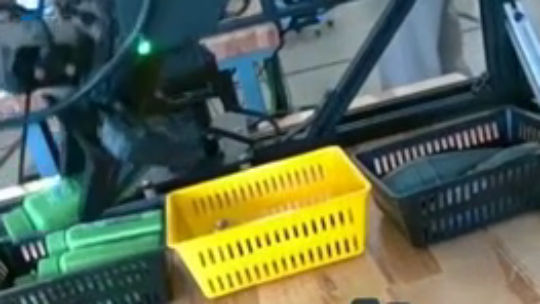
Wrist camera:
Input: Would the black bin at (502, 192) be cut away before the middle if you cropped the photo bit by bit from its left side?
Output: no
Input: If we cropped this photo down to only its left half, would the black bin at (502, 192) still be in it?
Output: no
